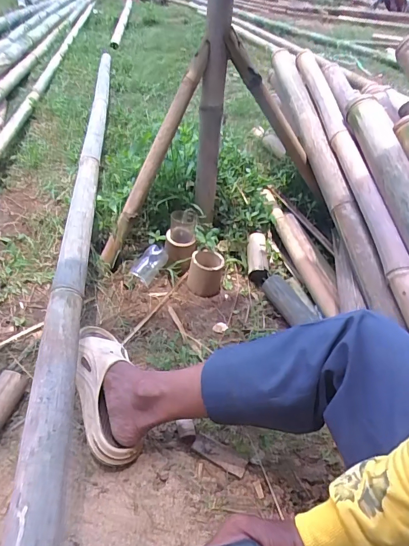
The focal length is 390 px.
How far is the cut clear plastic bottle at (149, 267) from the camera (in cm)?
102.1
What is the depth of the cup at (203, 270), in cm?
101.3
